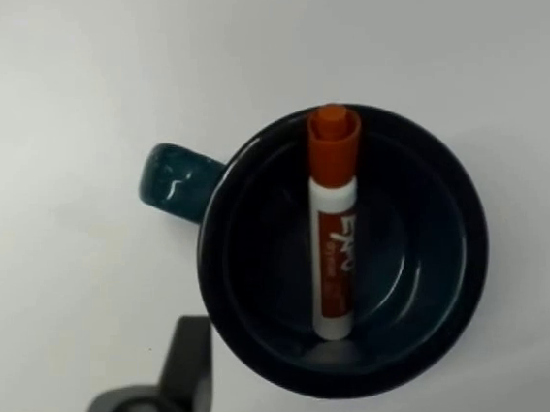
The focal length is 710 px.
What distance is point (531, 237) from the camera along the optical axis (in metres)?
0.340

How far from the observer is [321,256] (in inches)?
10.66

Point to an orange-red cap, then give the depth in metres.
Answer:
(334, 151), 0.234 metres

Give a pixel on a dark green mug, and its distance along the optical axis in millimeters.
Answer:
(476, 251), 248 millimeters

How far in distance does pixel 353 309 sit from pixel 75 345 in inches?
5.16

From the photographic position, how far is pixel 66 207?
0.332 m

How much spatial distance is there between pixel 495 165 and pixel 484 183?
0.010 meters

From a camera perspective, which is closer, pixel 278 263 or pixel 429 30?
pixel 278 263

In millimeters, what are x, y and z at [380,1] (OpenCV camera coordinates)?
(49, -95, 342)

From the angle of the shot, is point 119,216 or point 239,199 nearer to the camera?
point 239,199

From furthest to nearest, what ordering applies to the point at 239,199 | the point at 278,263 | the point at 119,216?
1. the point at 119,216
2. the point at 278,263
3. the point at 239,199

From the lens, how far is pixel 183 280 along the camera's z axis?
1.089 feet

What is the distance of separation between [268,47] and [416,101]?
74 millimetres

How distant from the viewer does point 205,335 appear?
144mm

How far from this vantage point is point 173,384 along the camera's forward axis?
125mm

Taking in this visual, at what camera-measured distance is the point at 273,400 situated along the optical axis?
0.331 meters

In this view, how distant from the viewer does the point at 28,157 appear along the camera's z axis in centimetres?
33.2

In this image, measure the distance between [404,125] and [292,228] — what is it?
0.263ft

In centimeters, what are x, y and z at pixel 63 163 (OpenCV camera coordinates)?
(-9.9, -2.0, 33.3)
